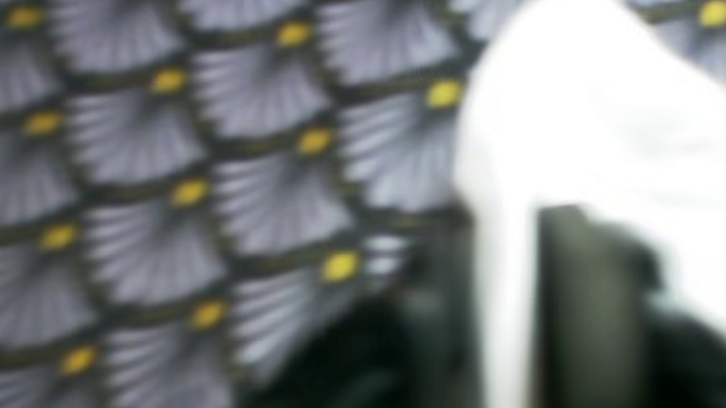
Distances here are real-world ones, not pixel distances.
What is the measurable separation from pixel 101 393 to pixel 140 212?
3.6cm

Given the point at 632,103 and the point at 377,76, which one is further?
the point at 377,76

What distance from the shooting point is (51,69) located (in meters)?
0.176

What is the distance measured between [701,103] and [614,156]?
1.8 cm

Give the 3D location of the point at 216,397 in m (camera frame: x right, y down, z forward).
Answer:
(-0.026, 0.036, 0.138)

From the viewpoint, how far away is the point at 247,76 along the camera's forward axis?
160mm

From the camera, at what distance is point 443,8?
151 millimetres

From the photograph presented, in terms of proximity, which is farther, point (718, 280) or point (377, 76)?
point (377, 76)

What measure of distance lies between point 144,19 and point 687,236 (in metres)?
0.120

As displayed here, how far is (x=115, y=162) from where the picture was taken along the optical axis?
16.3 centimetres

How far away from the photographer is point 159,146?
6.32 inches

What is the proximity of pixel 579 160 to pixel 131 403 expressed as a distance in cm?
9.3

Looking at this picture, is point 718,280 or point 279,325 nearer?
point 718,280

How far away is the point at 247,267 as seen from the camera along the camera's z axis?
0.145 m

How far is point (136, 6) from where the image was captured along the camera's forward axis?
0.175m

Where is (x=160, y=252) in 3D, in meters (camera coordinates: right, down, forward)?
(-0.038, 0.010, 0.152)

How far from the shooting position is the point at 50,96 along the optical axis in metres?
0.173

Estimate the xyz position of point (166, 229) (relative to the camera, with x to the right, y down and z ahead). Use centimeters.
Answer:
(-3.7, 0.6, 15.4)

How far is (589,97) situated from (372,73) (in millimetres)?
44

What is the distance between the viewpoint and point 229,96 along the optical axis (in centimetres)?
15.9

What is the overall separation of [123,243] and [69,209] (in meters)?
0.015
